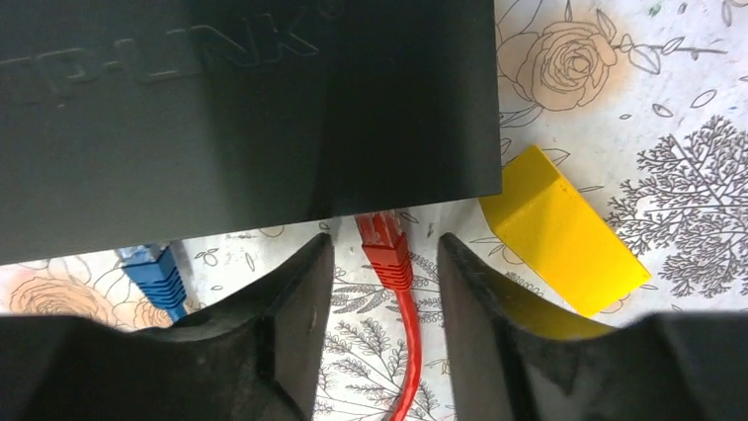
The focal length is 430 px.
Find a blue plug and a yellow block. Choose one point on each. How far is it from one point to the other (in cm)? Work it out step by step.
Blue plug: pixel (150, 270), depth ≈ 13.9 cm
Yellow block: pixel (543, 220), depth ≈ 12.0 cm
Offset across the image ≈ 12.3 cm
Depth offset = 13.9 - 12.0 = 1.9 cm
Straight-line distance = √(offset across the image² + depth offset²) = √(12.3² + 1.9²) = 12.4 cm
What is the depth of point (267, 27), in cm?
9.3
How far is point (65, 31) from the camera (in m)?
0.093
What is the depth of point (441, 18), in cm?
9.2
